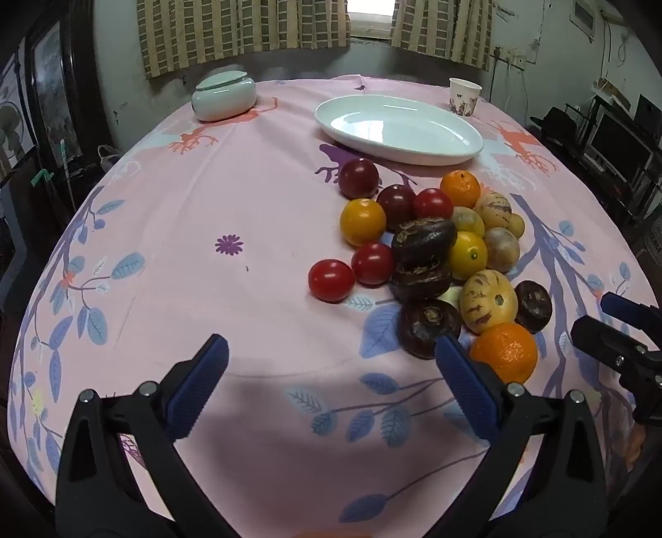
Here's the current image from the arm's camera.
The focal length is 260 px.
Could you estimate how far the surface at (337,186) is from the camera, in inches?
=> 10.1 in
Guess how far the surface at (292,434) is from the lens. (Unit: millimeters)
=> 116 mm
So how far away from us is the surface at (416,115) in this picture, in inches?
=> 15.1 in
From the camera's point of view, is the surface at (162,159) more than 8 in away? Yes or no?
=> yes
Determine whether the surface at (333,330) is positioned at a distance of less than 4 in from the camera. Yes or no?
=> no
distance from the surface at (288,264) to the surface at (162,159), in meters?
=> 0.295 m
